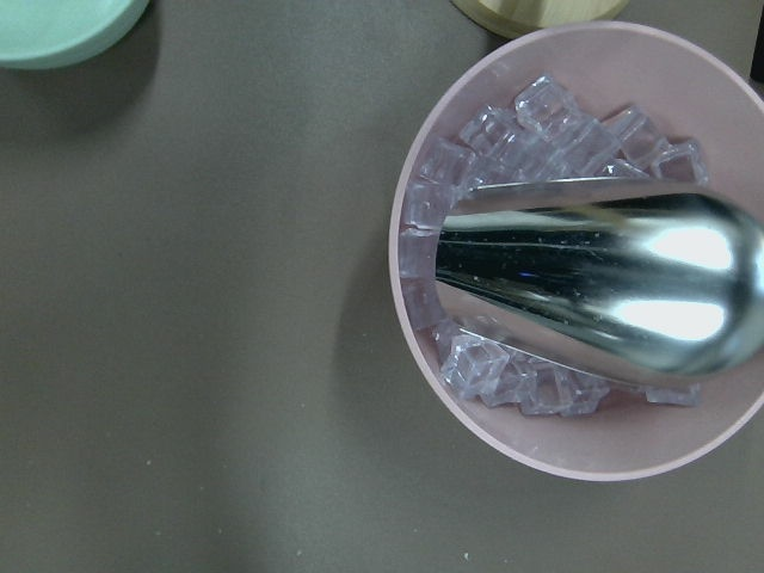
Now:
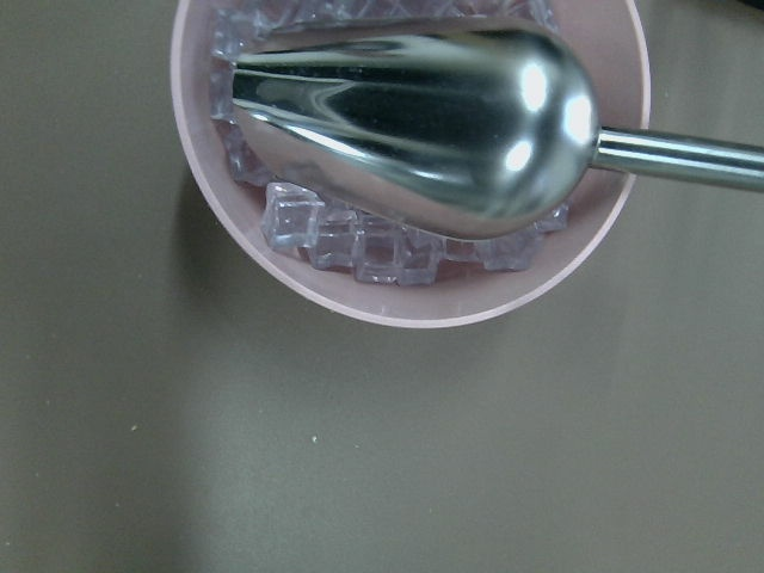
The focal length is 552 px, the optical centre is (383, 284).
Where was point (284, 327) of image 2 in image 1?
[436, 448]
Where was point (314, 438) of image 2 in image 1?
[466, 555]
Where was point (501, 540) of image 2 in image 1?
out of view
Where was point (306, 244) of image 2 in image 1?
[484, 389]
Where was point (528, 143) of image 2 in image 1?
[721, 310]
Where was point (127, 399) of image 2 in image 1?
[292, 525]
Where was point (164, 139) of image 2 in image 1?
[324, 275]
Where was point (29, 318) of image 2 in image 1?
[203, 451]
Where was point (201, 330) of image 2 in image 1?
[359, 454]
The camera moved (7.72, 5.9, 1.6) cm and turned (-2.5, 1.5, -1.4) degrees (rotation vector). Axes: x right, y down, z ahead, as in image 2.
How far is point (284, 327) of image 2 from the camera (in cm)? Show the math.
Same point in image 1: (436, 448)
Lens distortion: small
Without the rotation = (436, 448) rotated by (2.5, -1.5, 1.4) degrees = (417, 423)
Shift in x = 417 - 284 = 133 px
Pixels from centre = 417 - 383 = 34 px
Depth = (focal length * move right - pixels from centre * move ahead) / shift = (552 * 7.72 - 34 * 1.6) / 133 = (4261.44 - 54.4) / 133 = 4207.04 / 133 = 31.6 cm
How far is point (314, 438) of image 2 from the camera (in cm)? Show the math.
Same point in image 1: (466, 555)
Lens distortion: small
Without the rotation = (466, 555) rotated by (2.5, -1.5, 1.4) degrees = (444, 527)
Shift in x = 444 - 314 = 130 px
Pixels from centre = 444 - 383 = 61 px
Depth = (focal length * move right - pixels from centre * move ahead) / shift = (552 * 7.72 - 61 * 1.6) / 130 = (4261.44 - 97.6) / 130 = 4163.84 / 130 = 32.0 cm
